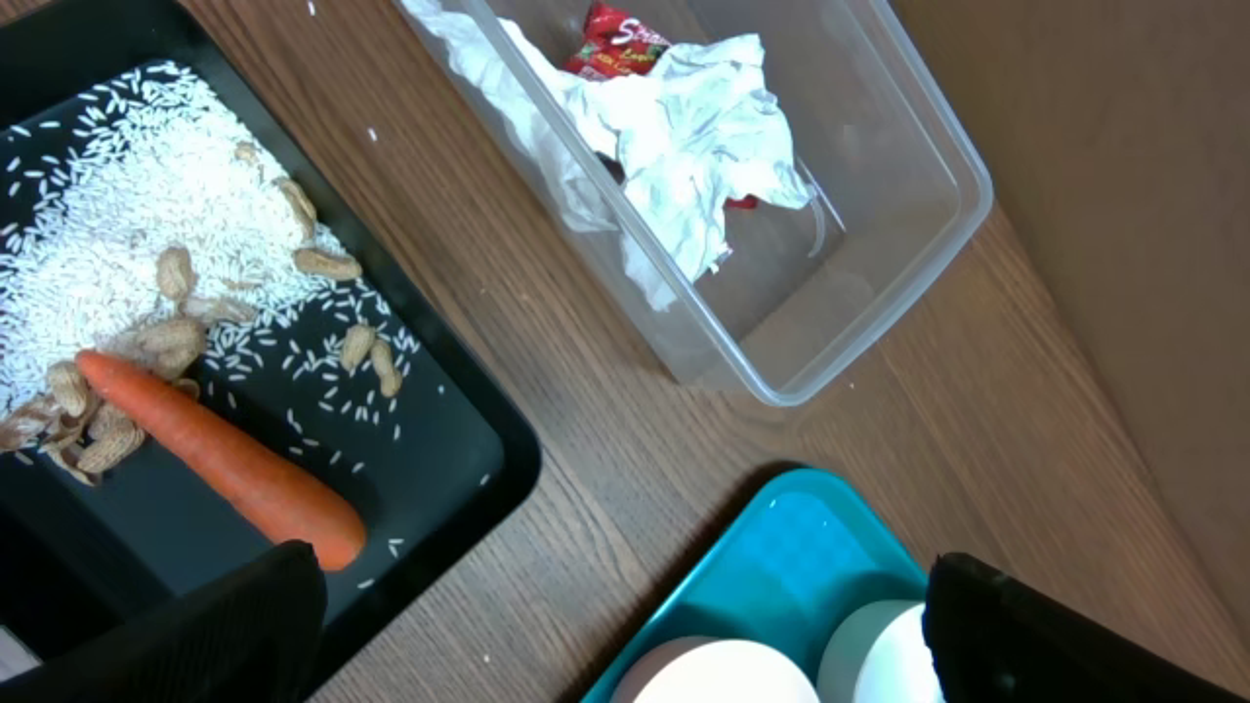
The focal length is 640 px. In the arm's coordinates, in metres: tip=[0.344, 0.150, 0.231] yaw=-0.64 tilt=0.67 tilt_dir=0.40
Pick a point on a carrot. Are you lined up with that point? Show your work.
Carrot: at (284, 500)
Where the gripper would land if lowered straight down: (445, 470)
Gap right in the picture ≈ -0.068 m
Gap up in the picture ≈ -0.009 m
Picture right, in the arm's axes = (cos(yaw), sin(yaw)) = (cos(-0.64), sin(-0.64)) = (0.802, -0.597)
Picture up, in the arm's axes = (-sin(yaw), cos(yaw)) = (0.597, 0.802)
Move = gap right × picture right + gap up × picture up = -0.068 × (0.802, -0.597) + (-0.009) × (0.597, 0.802) = (-0.060, 0.033) m
Target = tip + move = (0.344, 0.150) + (-0.060, 0.033) = (0.284, 0.183) m
Length of the move = √((-0.060)² + 0.033²) = 0.068 m
Lined up (within 0.02 m)? 0.068 ≥ 0.02, so no
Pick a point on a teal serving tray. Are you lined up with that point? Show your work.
Teal serving tray: at (805, 559)
Where the gripper would land if lowered straight down: (445, 470)
Gap right in the picture ≈ 0.214 m
Gap up in the picture ≈ -0.058 m
Picture right, in the arm's axes = (cos(yaw), sin(yaw)) = (cos(-0.64), sin(-0.64)) = (0.802, -0.597)
Picture up, in the arm's axes = (-sin(yaw), cos(yaw)) = (0.597, 0.802)
Move = gap right × picture right + gap up × picture up = 0.214 × (0.802, -0.597) + (-0.058) × (0.597, 0.802) = (0.137, -0.174) m
Target = tip + move = (0.344, 0.150) + (0.137, -0.174) = (0.481, -0.024) m
Length of the move = √(0.137² + (-0.174)²) = 0.221 m
Lined up (within 0.02 m)? 0.221 ≥ 0.02, so no
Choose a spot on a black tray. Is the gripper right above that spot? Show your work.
Black tray: at (110, 547)
Where the gripper would land if lowered straight down: (445, 470)
Gap right in the picture ≈ -0.135 m
Gap up in the picture ≈ -0.030 m
Picture right, in the arm's axes = (cos(yaw), sin(yaw)) = (cos(-0.64), sin(-0.64)) = (0.802, -0.597)
Picture up, in the arm's axes = (-sin(yaw), cos(yaw)) = (0.597, 0.802)
Move = gap right × picture right + gap up × picture up = -0.135 × (0.802, -0.597) + (-0.030) × (0.597, 0.802) = (-0.126, 0.057) m
Target = tip + move = (0.344, 0.150) + (-0.126, 0.057) = (0.218, 0.207) m
Length of the move = √((-0.126)² + 0.057²) = 0.138 m
Lined up (within 0.02 m)? 0.138 ≥ 0.02, so no
